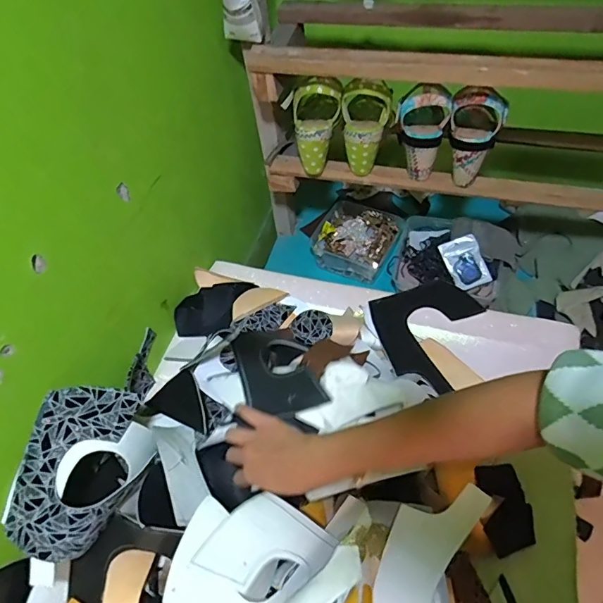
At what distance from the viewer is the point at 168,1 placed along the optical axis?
23.01 inches

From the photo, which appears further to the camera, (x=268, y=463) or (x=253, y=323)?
(x=253, y=323)

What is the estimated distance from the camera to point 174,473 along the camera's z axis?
530 mm

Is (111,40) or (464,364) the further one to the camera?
(464,364)

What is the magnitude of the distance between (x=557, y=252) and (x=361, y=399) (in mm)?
617

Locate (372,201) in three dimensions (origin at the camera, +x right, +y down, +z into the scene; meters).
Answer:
(0.173, -0.243, 1.125)

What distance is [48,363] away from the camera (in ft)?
1.652

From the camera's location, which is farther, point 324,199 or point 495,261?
point 324,199

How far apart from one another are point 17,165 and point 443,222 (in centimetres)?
77.7

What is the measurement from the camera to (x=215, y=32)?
0.709 meters

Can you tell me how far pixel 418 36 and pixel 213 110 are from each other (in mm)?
412

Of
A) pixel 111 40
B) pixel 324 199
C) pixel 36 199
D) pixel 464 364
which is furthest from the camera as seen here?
pixel 324 199

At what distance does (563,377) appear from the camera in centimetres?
34.6

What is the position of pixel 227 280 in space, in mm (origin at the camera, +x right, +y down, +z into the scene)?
(-128, -36, 800)

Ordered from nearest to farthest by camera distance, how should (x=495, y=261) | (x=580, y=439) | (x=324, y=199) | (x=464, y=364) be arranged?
(x=580, y=439)
(x=464, y=364)
(x=495, y=261)
(x=324, y=199)

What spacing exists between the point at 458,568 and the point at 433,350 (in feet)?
0.961

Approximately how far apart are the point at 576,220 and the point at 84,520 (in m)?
0.973

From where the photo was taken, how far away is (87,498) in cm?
56.4

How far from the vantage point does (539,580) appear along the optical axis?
534mm

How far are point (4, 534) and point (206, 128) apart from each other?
0.622 metres

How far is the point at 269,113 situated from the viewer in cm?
83.0

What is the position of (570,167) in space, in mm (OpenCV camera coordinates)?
(588, -293, 1009)

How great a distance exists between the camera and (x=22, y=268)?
1.465ft
